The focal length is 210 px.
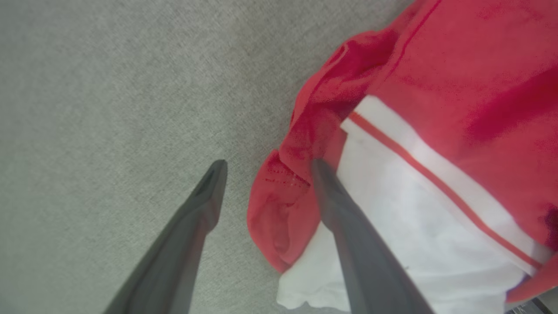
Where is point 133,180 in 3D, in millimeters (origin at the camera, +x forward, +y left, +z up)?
(141, 97, -21)

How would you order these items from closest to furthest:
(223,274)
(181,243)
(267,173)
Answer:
1. (181,243)
2. (267,173)
3. (223,274)

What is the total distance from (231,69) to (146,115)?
6.1 cm

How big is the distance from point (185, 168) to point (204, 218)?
6.7 centimetres

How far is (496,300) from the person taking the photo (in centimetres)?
11.7

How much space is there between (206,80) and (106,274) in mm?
181

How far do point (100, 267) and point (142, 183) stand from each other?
0.10 metres

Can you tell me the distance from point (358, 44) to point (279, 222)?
0.10 meters

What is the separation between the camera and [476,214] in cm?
10.0

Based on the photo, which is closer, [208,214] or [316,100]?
[208,214]

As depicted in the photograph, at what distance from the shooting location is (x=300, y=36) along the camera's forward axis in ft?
0.36

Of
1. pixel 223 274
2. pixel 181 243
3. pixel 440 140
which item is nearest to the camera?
pixel 181 243

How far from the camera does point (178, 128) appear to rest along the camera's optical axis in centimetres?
12.9

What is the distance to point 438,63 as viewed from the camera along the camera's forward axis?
0.289 feet

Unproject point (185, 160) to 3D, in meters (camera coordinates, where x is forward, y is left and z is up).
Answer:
(0.133, 0.058, -0.006)

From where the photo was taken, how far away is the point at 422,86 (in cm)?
9.0

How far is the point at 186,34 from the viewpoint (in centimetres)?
11.6

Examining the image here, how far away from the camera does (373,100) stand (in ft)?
0.30

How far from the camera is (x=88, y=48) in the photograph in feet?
0.41

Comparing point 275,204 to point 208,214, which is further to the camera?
point 275,204

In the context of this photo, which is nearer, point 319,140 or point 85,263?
point 319,140

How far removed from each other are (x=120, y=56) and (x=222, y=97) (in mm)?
68

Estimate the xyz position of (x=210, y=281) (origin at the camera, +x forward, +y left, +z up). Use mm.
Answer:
(157, 50, -98)
